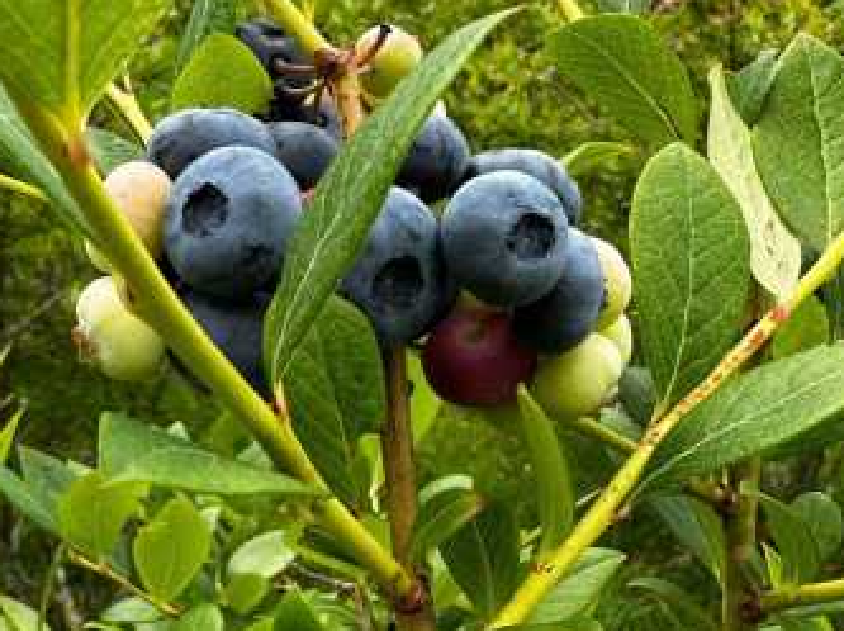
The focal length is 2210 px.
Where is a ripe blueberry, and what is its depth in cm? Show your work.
Position in the image: (231, 221)
Edges: (209, 297), (252, 148)
Span in pixels = sqrt((252 - 209)^2 + (297 - 148)^2) = 155 px
Physical span ≈ 1.7 cm
Distance = focal length * physical span / span in pixels = 2210 * 1.7 / 155 = 24.2 cm
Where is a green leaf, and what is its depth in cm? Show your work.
Position in the image: (358, 193)
Edges: (267, 353), (492, 13)
Span in pixels = sqrt((492 - 267)^2 + (353 - 13)^2) = 408 px
Physical span ≈ 4.1 cm
Distance = focal length * physical span / span in pixels = 2210 * 4.1 / 408 = 22.2 cm
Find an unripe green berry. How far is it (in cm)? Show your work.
Position in the image: (115, 335)
Edges: (84, 290), (145, 378)
Span in pixels = sqrt((145 - 84)^2 + (378 - 290)^2) = 107 px
Physical span ≈ 1.3 cm
Distance = focal length * physical span / span in pixels = 2210 * 1.3 / 107 = 26.9 cm
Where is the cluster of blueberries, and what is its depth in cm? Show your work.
Position in the image: (411, 257)
Edges: (107, 181), (624, 302)
Span in pixels = sqrt((624 - 107)^2 + (302 - 181)^2) = 531 px
Physical span ≈ 6.2 cm
Distance = focal length * physical span / span in pixels = 2210 * 6.2 / 531 = 25.8 cm
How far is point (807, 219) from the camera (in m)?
0.287
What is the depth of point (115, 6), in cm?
18.9
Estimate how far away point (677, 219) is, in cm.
25.9
